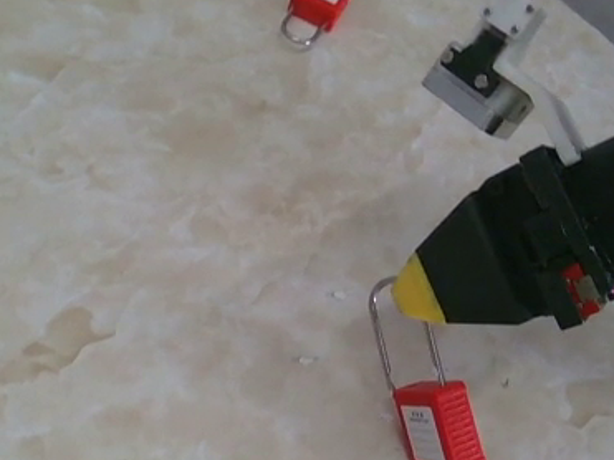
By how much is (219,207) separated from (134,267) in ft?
0.23

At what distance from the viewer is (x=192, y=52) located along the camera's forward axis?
475 mm

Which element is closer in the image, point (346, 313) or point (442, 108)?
point (346, 313)

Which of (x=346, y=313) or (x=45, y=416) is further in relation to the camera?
(x=346, y=313)

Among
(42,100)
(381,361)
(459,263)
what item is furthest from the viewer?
(42,100)

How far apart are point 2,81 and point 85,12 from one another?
9.1 centimetres

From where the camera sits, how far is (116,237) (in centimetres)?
36.7

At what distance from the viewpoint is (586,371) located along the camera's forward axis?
0.42 meters

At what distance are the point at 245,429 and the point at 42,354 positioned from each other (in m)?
0.11

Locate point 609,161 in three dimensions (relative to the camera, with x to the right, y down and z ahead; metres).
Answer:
(0.117, -0.026, 0.261)

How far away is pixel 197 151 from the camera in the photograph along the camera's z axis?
0.42 metres

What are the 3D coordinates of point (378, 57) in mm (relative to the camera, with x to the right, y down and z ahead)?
(56, -137, 537)

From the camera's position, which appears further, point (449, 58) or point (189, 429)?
point (189, 429)

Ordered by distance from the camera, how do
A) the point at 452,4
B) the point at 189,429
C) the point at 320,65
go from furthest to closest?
the point at 452,4
the point at 320,65
the point at 189,429

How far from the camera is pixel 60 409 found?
30.1cm

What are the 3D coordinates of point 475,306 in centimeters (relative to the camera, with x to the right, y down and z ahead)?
(7.3, 3.4, 28.6)

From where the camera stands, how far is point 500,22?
0.886 feet

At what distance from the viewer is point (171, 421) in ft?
1.03

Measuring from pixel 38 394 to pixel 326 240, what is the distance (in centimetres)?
19.4

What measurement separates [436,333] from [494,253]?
128 millimetres

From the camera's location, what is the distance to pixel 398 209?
1.466ft

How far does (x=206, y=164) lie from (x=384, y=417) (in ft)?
0.63

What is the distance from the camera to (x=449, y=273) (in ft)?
0.95
